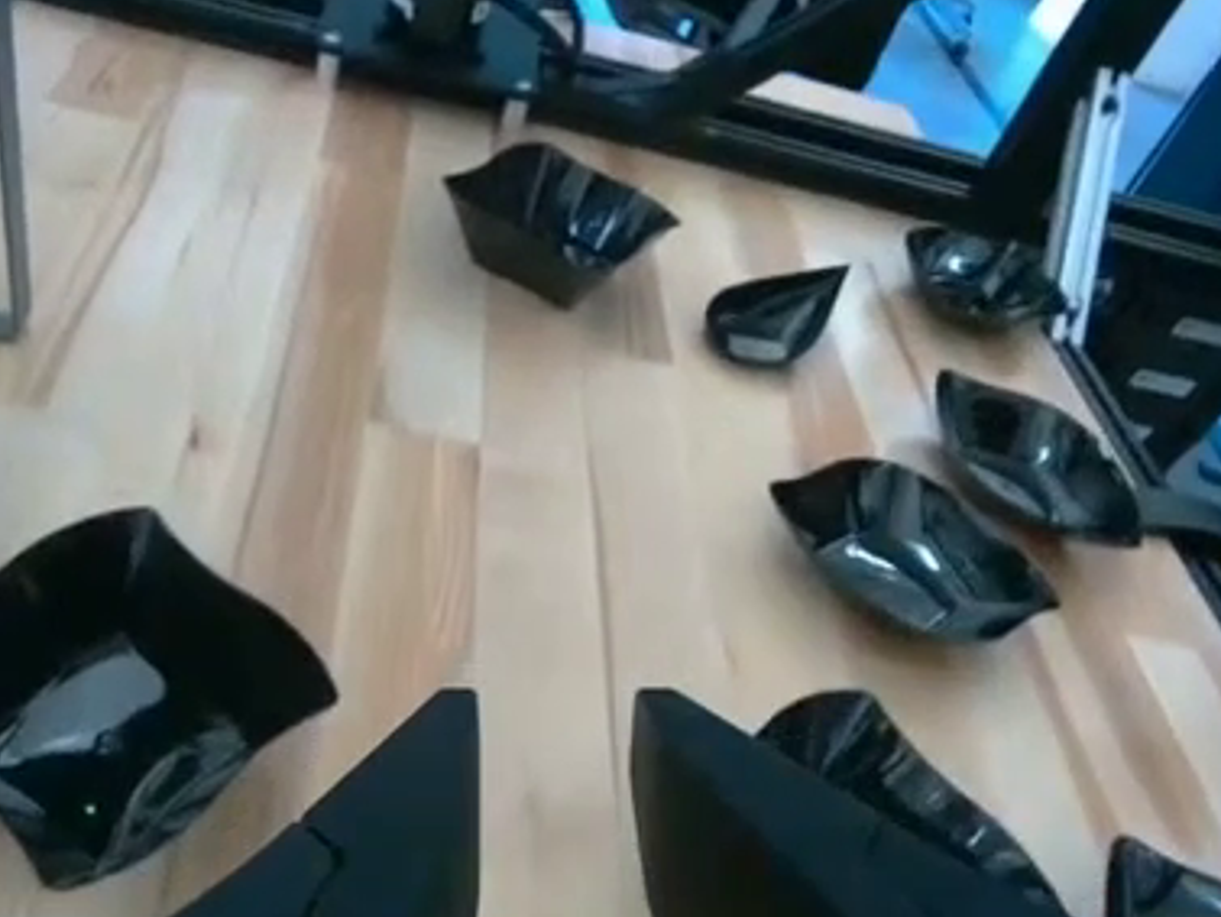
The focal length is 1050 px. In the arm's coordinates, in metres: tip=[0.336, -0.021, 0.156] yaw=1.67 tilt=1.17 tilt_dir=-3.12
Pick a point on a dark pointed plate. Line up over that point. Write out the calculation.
Dark pointed plate: pixel (908, 552)
Going straight down, the gripper lands: below the picture
Offset right in the picture: about 0.177 m
Offset up in the picture: about 0.209 m
Picture right, in the arm's axes = (cos(yaw), sin(yaw)) = (cos(1.67), sin(1.67)) = (-0.099, 0.995)
Picture up, in the arm's axes = (-sin(yaw), cos(yaw)) = (-0.995, -0.099)
Move = offset right * picture right + offset up * picture up = 0.177 * (-0.099, 0.995) + 0.209 * (-0.995, -0.099) = (-0.225, 0.155) m
Target = tip + move = (0.336, -0.021) + (-0.225, 0.155) = (0.111, 0.134) m
Distance to move = sqrt((-0.225)^2 + 0.155^2) = 0.273 m
Lined up already (within 0.02 m)? 0.273 >= 0.02, so no
